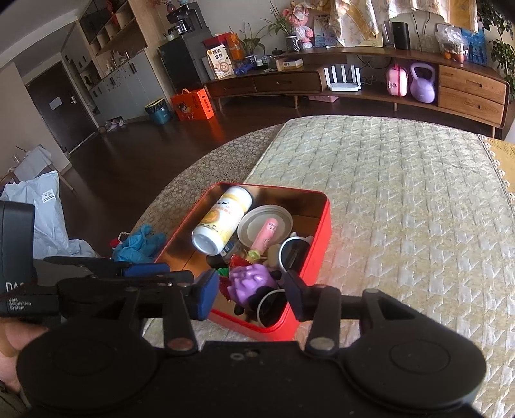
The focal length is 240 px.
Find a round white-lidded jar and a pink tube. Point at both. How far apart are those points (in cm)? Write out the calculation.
Round white-lidded jar: pixel (217, 227), depth ≈ 29.5 cm
Pink tube: pixel (261, 241), depth ≈ 29.2 cm
Gap across the image ≈ 5.7 cm
Depth gap = 29.5 - 29.2 = 0.3 cm
Distance = √(gap across the image² + depth gap²) = √(5.7² + 0.3²) = 5.7 cm
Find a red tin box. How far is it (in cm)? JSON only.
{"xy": [308, 206], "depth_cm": 31.8}
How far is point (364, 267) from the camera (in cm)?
26.7
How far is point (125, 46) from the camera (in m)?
2.34
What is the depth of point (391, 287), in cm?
23.7
